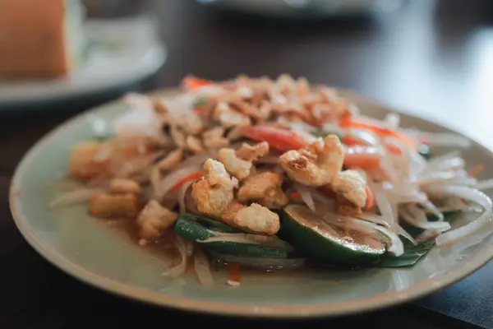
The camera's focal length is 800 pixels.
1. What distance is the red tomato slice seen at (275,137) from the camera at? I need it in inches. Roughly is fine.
about 18 in
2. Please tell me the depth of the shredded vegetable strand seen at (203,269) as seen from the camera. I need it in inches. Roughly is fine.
about 16 in
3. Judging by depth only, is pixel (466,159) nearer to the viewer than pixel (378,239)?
nope
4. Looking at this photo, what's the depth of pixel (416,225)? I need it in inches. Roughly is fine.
about 18 in
